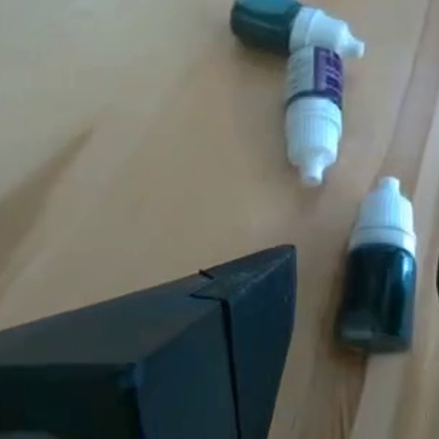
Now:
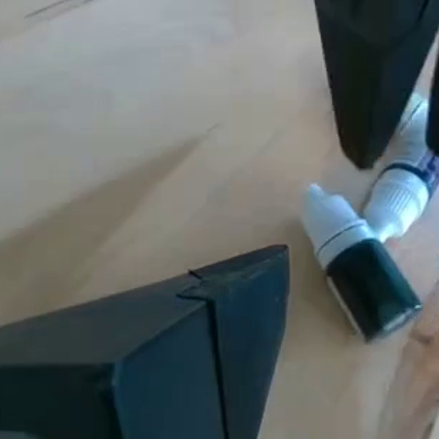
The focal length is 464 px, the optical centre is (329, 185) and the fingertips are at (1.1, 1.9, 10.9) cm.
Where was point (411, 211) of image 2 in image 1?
[333, 136]
